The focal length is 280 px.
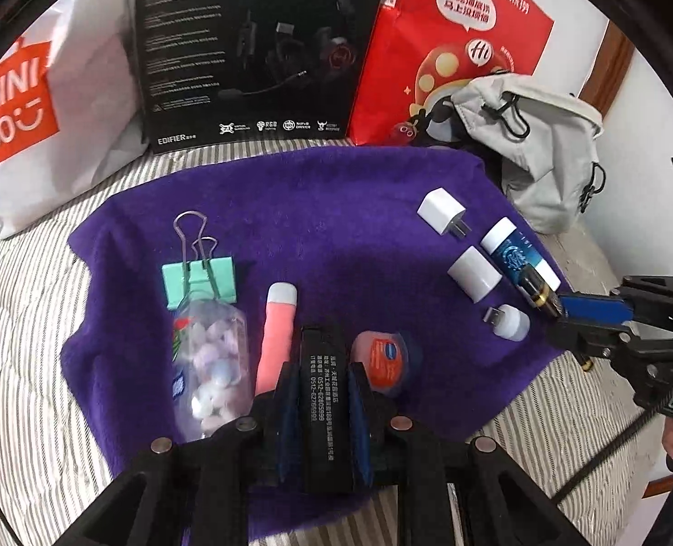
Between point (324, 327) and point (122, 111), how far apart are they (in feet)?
0.850

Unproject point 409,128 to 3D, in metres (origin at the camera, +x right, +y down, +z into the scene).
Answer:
(0.081, -0.161, 0.273)

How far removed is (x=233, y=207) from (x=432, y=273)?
0.496ft

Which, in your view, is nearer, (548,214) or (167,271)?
(167,271)

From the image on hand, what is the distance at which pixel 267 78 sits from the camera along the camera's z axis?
8.18 inches

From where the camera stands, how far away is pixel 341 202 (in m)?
0.218

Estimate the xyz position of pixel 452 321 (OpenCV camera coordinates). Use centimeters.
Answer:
(7.9, 3.2, 17.7)

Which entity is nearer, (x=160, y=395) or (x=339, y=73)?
(x=160, y=395)

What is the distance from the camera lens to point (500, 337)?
172 millimetres

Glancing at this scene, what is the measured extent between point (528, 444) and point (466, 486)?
0.479ft

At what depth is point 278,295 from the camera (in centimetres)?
14.9

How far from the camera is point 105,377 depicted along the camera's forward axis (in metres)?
0.085

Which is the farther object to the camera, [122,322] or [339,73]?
[339,73]

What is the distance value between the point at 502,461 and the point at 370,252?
0.158 meters

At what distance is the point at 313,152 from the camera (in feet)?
0.654

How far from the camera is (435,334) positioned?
0.169 meters

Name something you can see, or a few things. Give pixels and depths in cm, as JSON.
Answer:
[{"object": "white charger", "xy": [440, 210], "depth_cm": 20.9}, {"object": "green binder clip", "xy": [199, 281], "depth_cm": 14.1}, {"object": "black lighter", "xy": [324, 402], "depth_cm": 10.5}]

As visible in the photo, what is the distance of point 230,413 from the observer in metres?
0.098
